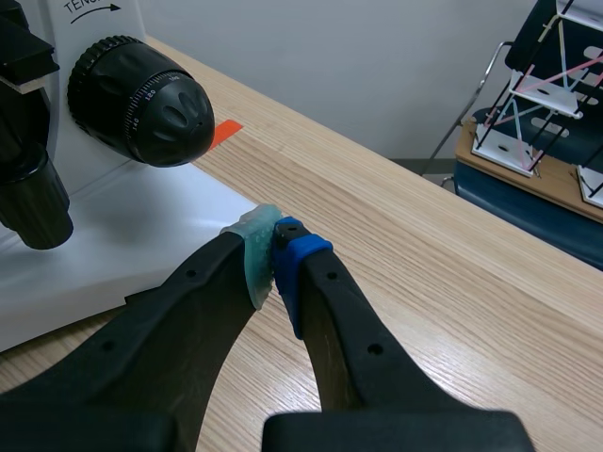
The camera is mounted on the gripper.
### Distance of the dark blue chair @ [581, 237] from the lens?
Close to 842mm.

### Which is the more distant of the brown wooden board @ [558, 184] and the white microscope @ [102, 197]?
The brown wooden board, by depth.

